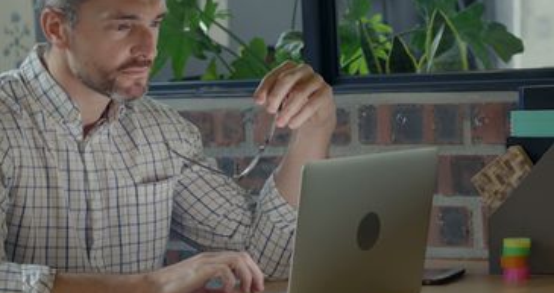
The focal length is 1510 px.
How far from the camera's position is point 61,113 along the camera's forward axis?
2.50 m

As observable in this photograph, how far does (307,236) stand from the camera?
1.95 meters

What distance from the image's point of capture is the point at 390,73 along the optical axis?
286 centimetres

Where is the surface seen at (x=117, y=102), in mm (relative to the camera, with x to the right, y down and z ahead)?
(-271, -75, 2586)

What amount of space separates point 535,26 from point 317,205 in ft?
4.75

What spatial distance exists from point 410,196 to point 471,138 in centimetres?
59

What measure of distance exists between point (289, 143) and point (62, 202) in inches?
23.0

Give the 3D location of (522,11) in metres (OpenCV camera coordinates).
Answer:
(0.79, -0.43, 4.84)

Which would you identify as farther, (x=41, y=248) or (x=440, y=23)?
(x=440, y=23)

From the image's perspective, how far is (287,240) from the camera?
261 centimetres

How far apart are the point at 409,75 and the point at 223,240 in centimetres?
47

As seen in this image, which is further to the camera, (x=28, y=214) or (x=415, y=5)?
(x=415, y=5)

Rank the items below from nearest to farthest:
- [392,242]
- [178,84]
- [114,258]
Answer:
1. [392,242]
2. [114,258]
3. [178,84]

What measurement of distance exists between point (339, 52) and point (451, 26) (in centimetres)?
22

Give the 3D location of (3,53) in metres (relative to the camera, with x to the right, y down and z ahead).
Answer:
(-0.62, -0.21, 3.47)

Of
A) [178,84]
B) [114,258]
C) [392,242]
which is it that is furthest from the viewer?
[178,84]

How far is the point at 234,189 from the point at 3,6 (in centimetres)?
101

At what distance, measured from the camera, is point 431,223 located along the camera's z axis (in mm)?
2747

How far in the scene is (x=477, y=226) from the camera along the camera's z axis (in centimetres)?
271

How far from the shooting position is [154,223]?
8.58 feet

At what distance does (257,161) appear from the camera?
292 centimetres

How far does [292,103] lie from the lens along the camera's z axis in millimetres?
2493
